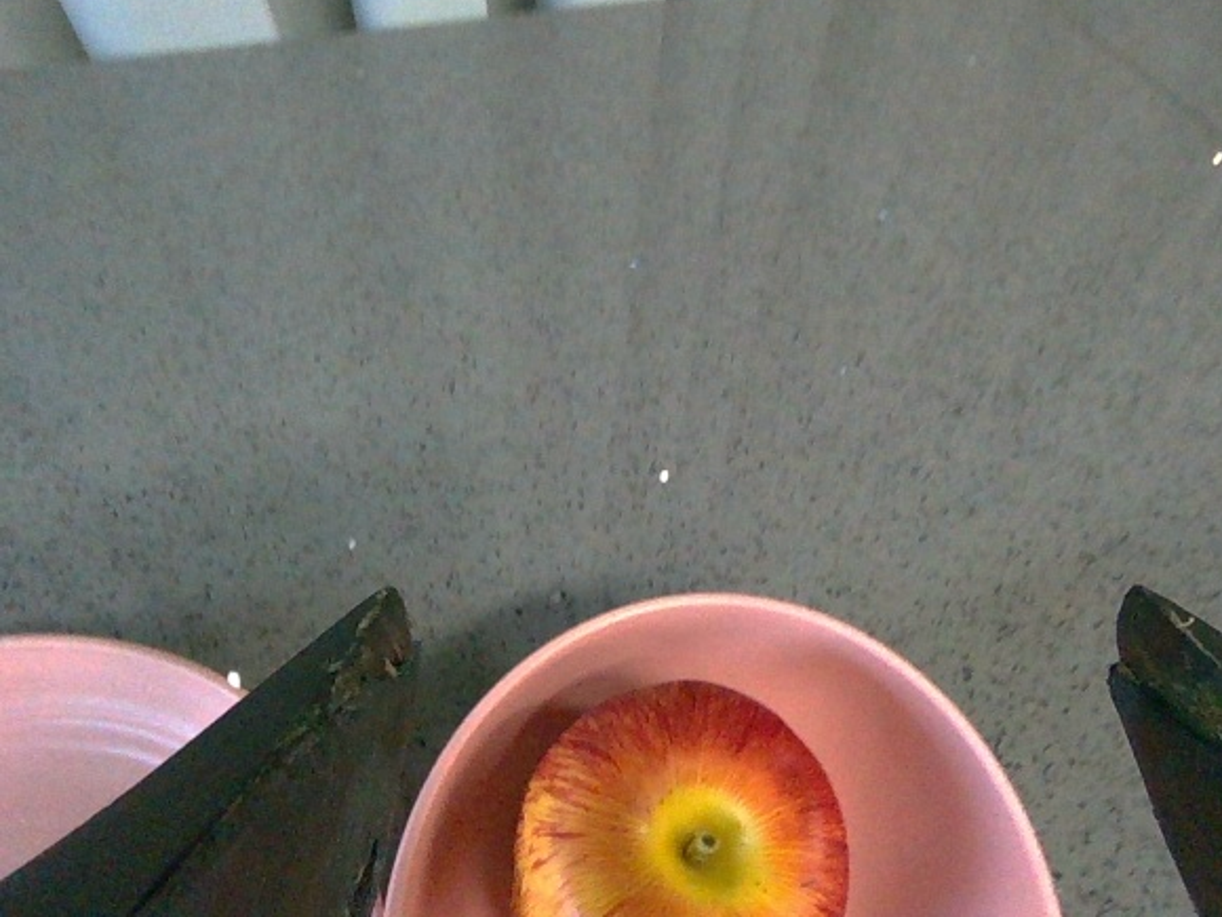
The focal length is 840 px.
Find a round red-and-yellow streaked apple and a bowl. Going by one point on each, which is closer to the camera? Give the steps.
Round red-and-yellow streaked apple: pixel (677, 802), depth ≈ 16.3 cm
Bowl: pixel (942, 844), depth ≈ 18.4 cm
Compare the depths: 16.3 < 18.4
Closer to the camera: round red-and-yellow streaked apple
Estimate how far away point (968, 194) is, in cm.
40.8
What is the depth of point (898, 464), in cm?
29.8
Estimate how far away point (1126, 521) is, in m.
0.294
